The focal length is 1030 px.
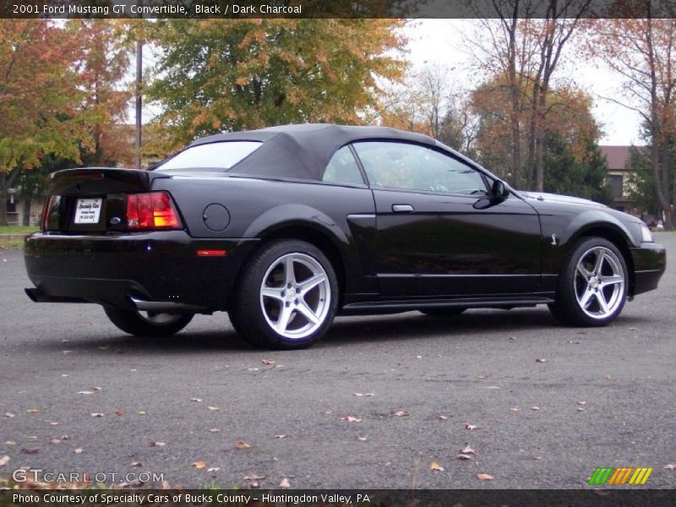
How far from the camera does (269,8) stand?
29.0 metres

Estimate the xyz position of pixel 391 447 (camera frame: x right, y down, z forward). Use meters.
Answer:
(0.21, 0.76, 4.01)

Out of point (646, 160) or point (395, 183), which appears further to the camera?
point (646, 160)

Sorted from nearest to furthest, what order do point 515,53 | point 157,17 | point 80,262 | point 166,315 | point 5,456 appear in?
point 5,456 → point 80,262 → point 166,315 → point 157,17 → point 515,53

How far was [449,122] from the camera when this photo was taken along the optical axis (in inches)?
2339

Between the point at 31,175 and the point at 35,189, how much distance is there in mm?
2068

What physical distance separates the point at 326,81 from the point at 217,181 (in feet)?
80.4

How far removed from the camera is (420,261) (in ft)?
24.3

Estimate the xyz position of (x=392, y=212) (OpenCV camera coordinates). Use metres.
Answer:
(0.39, -0.29, 7.28)

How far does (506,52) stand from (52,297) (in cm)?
3785

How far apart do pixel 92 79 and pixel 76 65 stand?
17.5 feet

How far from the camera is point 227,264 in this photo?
6.53 meters

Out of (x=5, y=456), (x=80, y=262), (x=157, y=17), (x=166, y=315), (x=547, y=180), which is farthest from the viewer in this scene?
(x=547, y=180)

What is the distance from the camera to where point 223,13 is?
28875 mm

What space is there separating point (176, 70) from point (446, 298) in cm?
2498

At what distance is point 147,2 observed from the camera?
99.1ft

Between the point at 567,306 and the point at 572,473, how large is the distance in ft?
15.0

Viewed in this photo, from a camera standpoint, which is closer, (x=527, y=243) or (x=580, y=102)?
(x=527, y=243)

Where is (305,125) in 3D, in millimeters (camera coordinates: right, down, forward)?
(-242, -953, 7633)

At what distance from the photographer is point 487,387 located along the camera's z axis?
5.36 metres

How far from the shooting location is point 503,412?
15.4ft

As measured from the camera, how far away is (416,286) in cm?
739

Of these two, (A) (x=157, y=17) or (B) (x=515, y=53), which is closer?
(A) (x=157, y=17)
